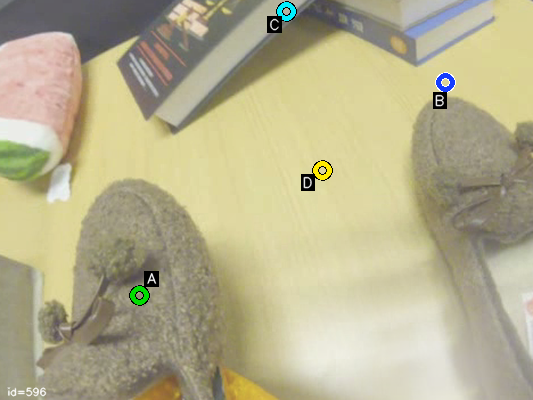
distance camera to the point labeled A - 14 cm
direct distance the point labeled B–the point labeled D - 17 cm
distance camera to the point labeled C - 31 cm
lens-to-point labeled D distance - 29 cm
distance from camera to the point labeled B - 31 cm
